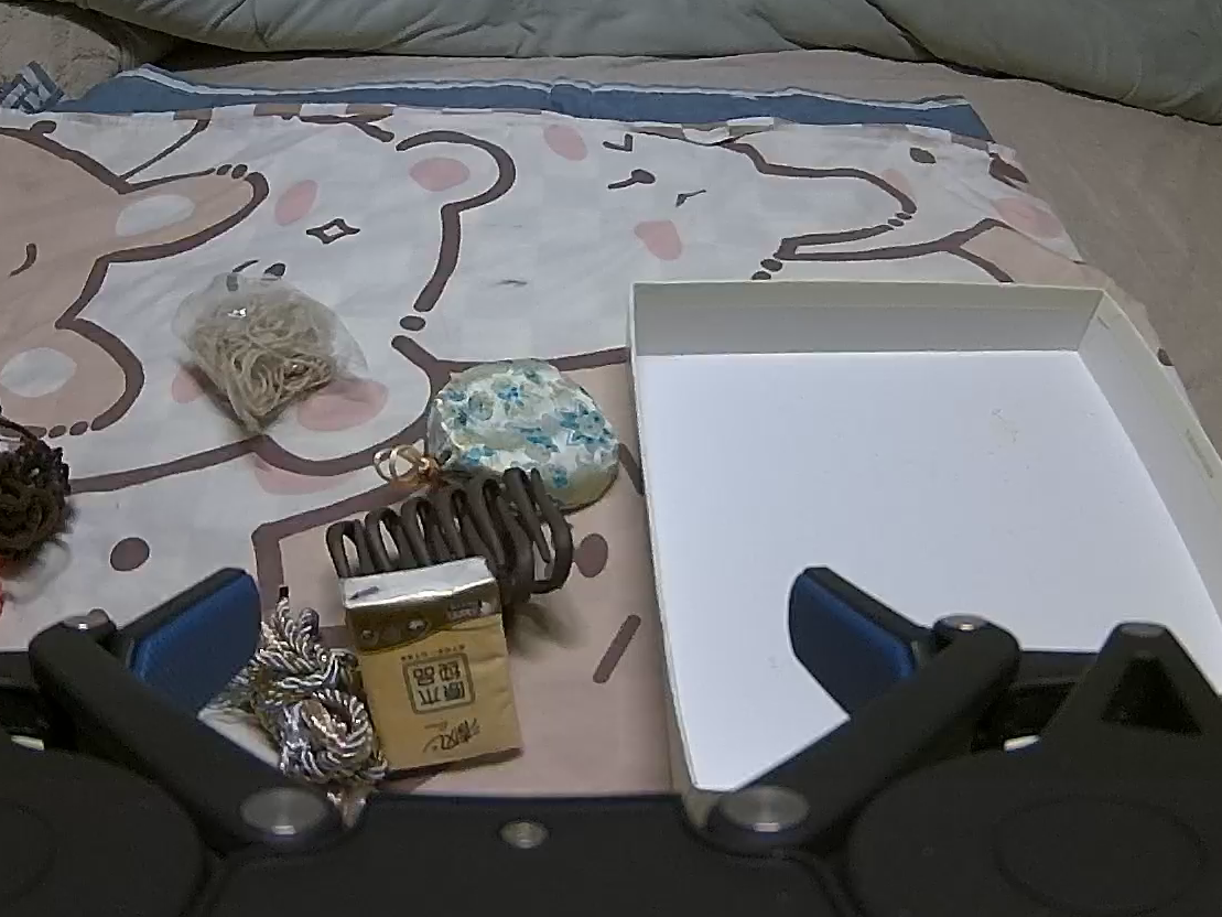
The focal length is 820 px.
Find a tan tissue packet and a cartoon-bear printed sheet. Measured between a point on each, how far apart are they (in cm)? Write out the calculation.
Tan tissue packet: at (431, 638), depth ~ 27.1 cm
Cartoon-bear printed sheet: at (39, 270), depth ~ 52.2 cm
Offset in the image plane ~ 36.8 cm
Depth offset = 52.2 - 27.1 = 25.1 cm
Total distance = sqrt(offset in the image plane**2 + depth offset**2) = sqrt(36.8**2 + 25.1**2) = 44.5 cm
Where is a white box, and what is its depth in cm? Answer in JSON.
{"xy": [987, 450], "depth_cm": 39.7}
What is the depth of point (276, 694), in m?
0.277
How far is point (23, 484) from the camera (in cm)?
33.5
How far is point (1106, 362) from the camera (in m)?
0.421
